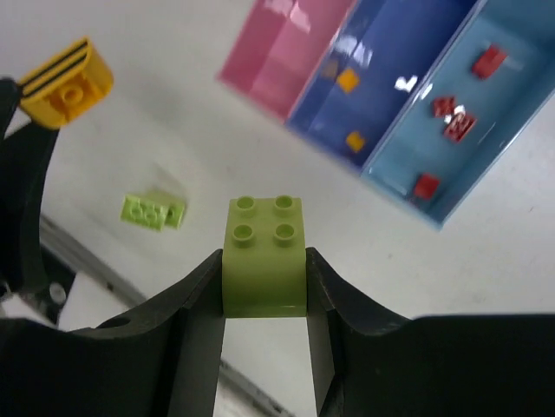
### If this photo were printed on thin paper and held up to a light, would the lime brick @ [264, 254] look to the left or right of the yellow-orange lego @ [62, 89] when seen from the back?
left

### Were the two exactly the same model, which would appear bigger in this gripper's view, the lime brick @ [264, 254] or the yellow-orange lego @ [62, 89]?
the lime brick

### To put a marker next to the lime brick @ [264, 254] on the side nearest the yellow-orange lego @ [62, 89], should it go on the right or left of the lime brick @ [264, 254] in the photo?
left

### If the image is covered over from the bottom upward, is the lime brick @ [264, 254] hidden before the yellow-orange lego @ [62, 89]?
yes

